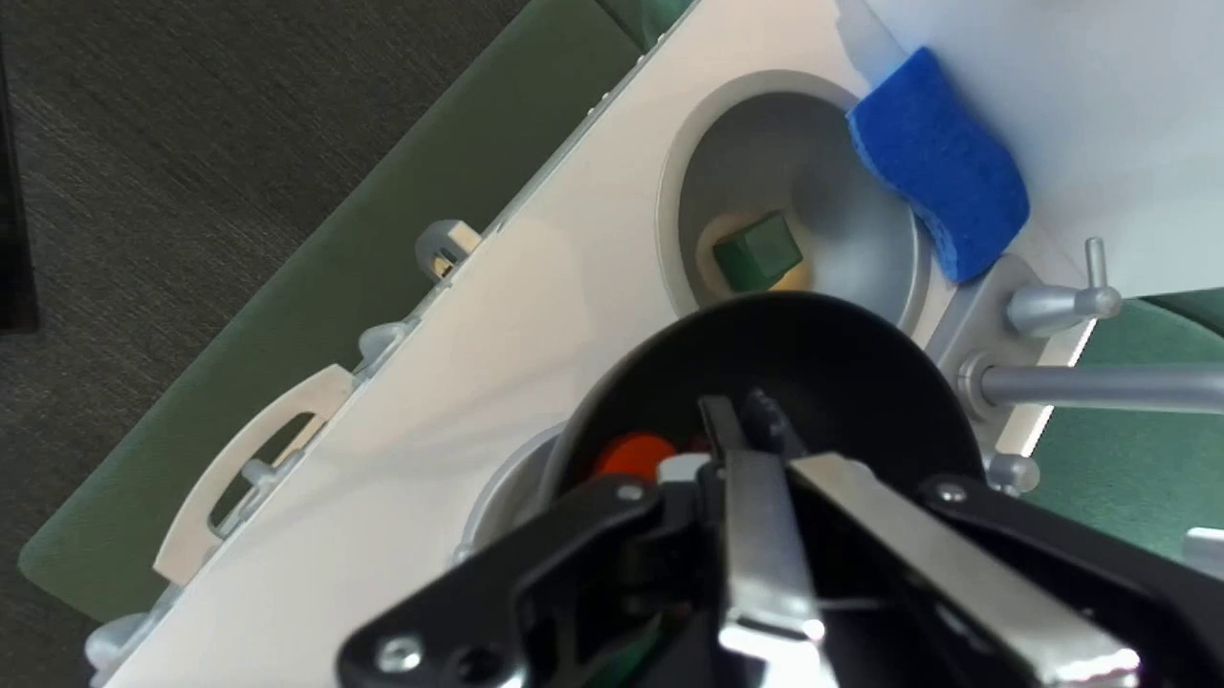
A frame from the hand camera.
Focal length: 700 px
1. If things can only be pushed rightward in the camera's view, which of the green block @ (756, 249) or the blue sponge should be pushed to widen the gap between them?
the blue sponge
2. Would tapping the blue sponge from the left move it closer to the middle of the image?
no
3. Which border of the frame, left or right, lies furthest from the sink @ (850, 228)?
left
